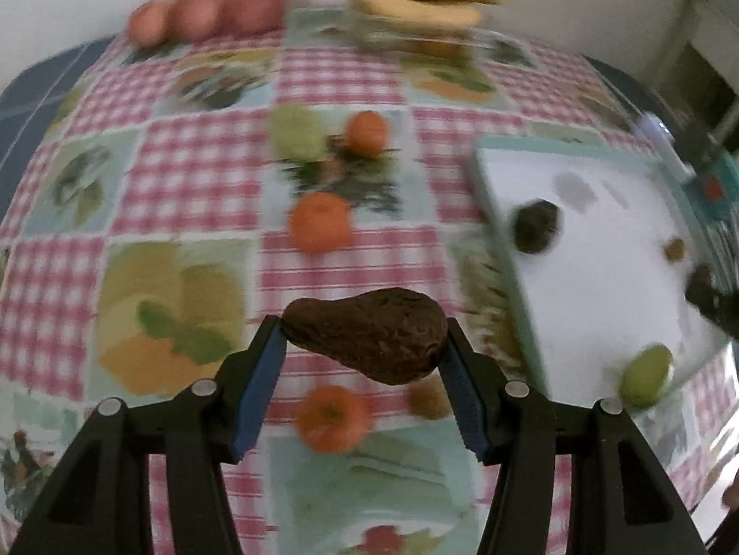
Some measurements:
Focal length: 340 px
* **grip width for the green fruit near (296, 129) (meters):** 0.042
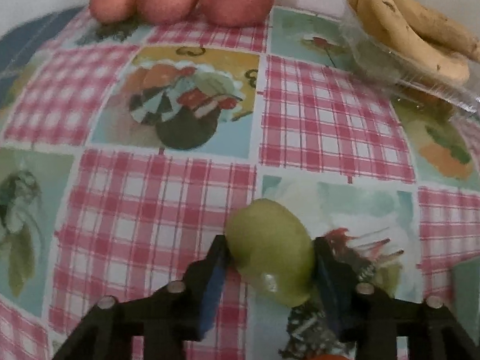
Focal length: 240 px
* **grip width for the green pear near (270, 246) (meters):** 0.037
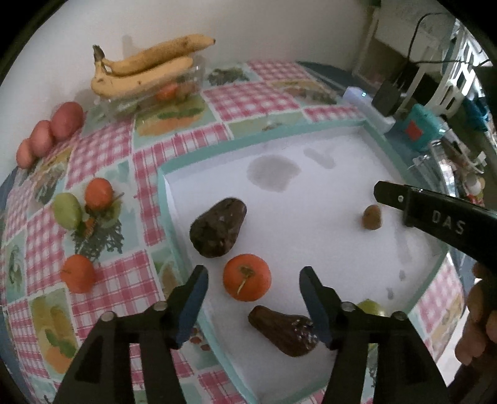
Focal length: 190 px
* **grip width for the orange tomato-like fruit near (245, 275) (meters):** 0.034
